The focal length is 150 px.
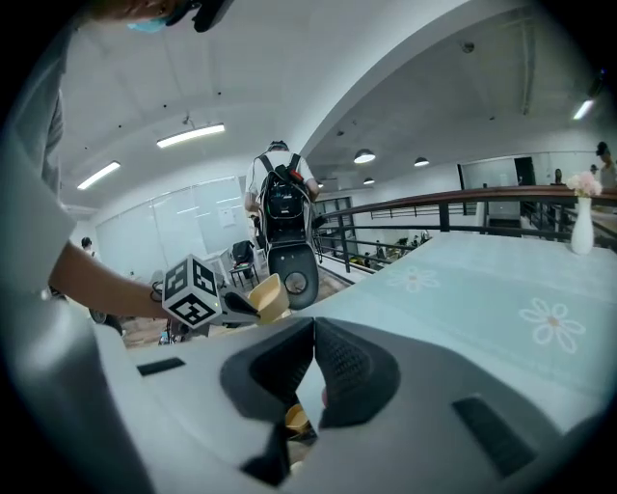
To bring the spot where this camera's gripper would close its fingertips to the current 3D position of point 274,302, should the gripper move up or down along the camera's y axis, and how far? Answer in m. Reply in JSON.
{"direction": "down", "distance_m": 0.082}

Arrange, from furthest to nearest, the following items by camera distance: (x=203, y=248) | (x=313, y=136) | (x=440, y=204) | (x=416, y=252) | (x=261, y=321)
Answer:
(x=203, y=248), (x=313, y=136), (x=440, y=204), (x=416, y=252), (x=261, y=321)

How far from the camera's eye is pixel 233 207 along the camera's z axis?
10.600 ft

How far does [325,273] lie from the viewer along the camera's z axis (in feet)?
8.141

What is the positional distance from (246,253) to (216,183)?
6.578ft

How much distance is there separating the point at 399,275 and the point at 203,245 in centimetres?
385.3

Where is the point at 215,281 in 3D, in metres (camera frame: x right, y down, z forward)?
(-0.168, 0.061, 0.219)

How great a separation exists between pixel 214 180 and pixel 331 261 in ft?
10.848

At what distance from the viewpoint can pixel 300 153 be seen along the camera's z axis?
229.6 cm

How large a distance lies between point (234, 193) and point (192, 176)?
112.9 centimetres

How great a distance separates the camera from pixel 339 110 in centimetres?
126.5

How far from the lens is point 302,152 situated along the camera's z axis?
2.267 metres

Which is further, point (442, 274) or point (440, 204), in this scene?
point (440, 204)

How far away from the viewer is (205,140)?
227.9 cm

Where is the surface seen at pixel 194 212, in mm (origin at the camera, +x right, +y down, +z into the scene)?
(-2825, -781, 2844)

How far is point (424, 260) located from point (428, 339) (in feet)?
1.189

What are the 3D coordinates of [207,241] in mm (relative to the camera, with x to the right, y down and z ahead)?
(-2516, -96, 3020)

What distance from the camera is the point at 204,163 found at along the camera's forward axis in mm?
2692

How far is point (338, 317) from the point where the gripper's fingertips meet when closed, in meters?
0.244

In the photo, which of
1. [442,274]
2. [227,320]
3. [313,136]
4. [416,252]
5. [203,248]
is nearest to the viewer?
[227,320]

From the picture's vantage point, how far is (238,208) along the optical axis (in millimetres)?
3282

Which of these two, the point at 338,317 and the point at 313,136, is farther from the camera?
the point at 313,136

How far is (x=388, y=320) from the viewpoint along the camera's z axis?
262 mm

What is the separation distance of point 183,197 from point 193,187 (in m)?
0.324

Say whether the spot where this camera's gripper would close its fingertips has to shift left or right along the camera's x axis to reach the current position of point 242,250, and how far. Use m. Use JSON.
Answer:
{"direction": "left", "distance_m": 1.358}

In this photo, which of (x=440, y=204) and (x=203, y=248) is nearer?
(x=440, y=204)

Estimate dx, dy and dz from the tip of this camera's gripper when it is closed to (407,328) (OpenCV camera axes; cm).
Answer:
(18.4, 10.4, 12.0)
